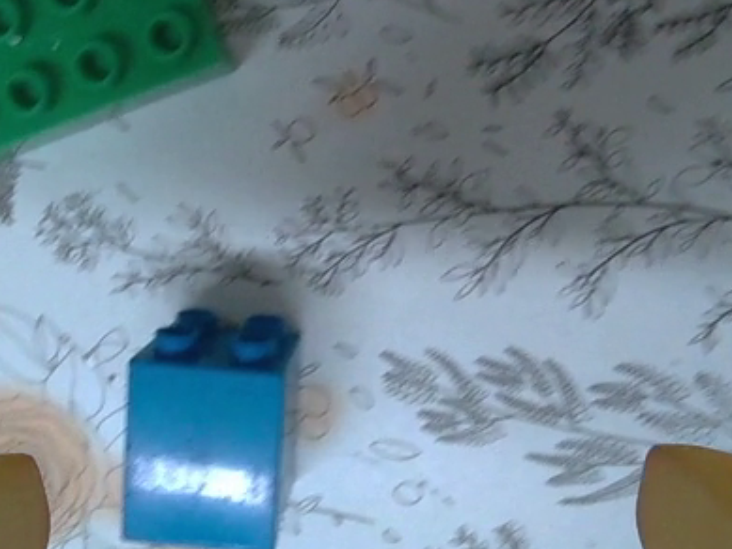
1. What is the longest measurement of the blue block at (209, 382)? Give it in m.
roughly 0.049 metres
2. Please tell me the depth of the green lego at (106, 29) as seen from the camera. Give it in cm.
roughly 15.2 centimetres
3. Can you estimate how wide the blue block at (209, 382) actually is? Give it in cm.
roughly 3.2 centimetres
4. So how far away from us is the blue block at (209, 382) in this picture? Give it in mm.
roughly 147 millimetres
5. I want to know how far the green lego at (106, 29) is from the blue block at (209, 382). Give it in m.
roughly 0.075 metres
